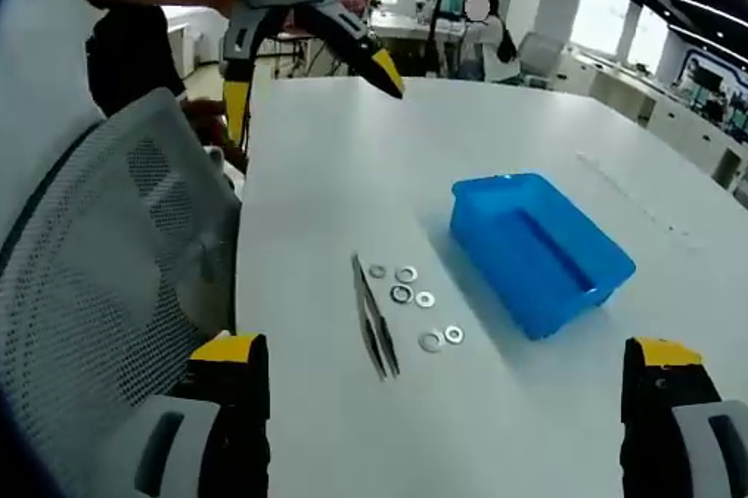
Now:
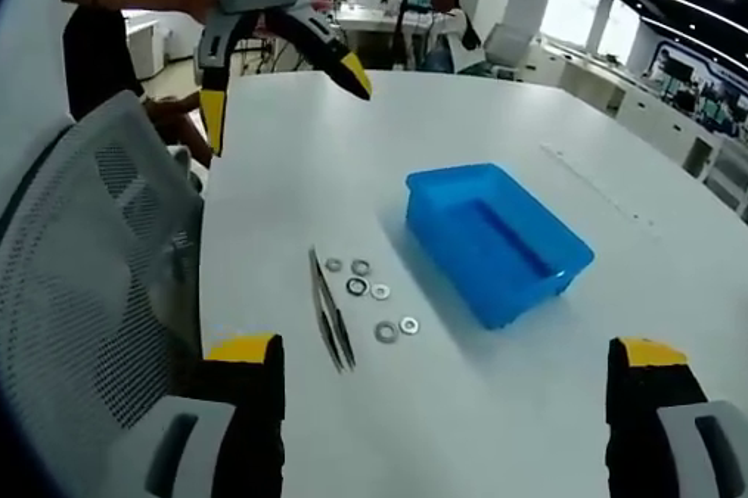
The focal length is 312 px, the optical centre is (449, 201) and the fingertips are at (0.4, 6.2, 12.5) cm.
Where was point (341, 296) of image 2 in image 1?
[385, 304]
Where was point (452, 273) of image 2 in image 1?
[496, 282]
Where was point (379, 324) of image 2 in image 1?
[424, 333]
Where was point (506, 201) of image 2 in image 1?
[549, 211]
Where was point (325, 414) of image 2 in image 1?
[366, 423]
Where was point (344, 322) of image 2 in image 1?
[388, 329]
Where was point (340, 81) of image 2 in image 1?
[372, 81]
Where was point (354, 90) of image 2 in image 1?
[387, 89]
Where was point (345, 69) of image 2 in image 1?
[377, 66]
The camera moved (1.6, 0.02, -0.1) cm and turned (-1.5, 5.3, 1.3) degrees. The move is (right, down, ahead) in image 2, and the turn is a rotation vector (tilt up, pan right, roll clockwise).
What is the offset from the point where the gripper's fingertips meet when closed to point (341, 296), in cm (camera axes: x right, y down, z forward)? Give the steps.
Match in image 1: (385, 304)
Lens distortion: too large to triangulate
Estimated depth ≈ 23.7 cm
Right of the camera ≈ -8.9 cm
Down from the camera ≈ 7.9 cm
Offset = (right, down, depth) − fingertips = (-8.9, 7.9, 23.7) − (0.4, 6.2, 12.5) = (-9.3, 1.7, 11.2) cm
Is that point where the fingertips would close? no
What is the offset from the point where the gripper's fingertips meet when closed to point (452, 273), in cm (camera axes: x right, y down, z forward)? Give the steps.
Match in image 1: (496, 282)
Lens distortion: too large to triangulate
Estimated depth ≈ 27.5 cm
Right of the camera ≈ 0.2 cm
Down from the camera ≈ 6.5 cm
Offset = (right, down, depth) − fingertips = (0.2, 6.5, 27.5) − (0.4, 6.2, 12.5) = (-0.2, 0.3, 15.0) cm
Is that point where the fingertips would close? no
